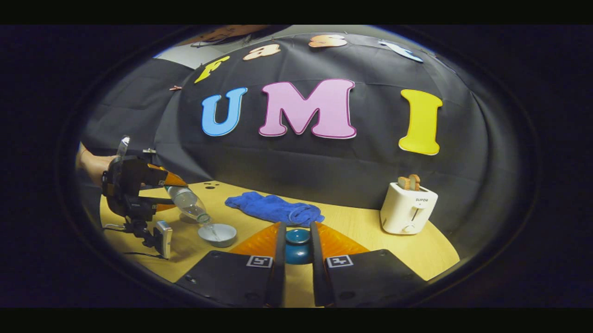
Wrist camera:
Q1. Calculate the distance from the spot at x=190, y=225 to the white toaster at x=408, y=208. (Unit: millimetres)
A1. 625 millimetres

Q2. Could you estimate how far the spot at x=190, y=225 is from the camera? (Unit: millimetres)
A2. 288 millimetres

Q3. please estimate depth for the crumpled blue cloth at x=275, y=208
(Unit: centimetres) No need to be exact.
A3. 48 centimetres

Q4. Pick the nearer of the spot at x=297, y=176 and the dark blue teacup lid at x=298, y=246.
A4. The dark blue teacup lid at x=298, y=246

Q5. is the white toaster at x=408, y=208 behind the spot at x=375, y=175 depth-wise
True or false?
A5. False

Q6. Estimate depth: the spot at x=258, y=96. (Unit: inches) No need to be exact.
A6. 20 inches

